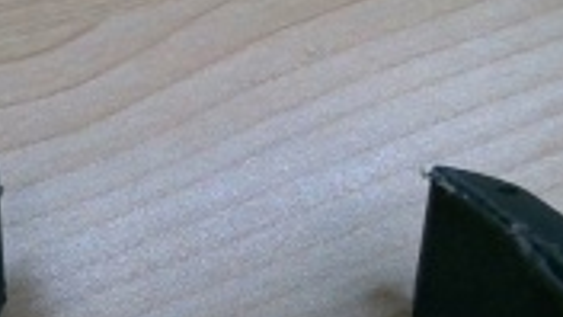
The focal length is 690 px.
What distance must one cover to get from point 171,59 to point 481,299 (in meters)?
0.069

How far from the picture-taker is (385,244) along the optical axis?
115mm

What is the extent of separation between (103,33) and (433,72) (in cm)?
6.1

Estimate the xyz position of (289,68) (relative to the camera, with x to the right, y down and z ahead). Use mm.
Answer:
(1, -16, 130)

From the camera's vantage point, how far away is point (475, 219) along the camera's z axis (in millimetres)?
87

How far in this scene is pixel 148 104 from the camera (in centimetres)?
12.0

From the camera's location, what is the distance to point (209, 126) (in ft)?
0.395

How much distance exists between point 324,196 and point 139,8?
0.051 m

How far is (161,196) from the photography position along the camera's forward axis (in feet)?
0.366

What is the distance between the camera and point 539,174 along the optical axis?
0.416 ft

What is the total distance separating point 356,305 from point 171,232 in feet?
0.099

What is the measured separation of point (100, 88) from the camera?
121 mm

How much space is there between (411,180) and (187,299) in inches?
1.70

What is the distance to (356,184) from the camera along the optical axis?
0.120 m

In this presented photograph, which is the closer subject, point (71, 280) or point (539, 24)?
point (71, 280)

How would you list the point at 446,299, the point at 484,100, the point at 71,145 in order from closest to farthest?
the point at 446,299, the point at 71,145, the point at 484,100

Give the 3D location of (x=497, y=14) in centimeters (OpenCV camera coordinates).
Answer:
(4.1, -2.8, 14.5)

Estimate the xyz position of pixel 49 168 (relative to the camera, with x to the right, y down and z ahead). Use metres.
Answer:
(-0.038, 0.002, 0.110)

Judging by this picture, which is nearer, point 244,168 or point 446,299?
point 446,299

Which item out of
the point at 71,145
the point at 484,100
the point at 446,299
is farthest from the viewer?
the point at 484,100

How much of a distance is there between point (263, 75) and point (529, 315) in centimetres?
6.6

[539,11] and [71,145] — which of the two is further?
[539,11]

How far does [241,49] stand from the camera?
0.427ft
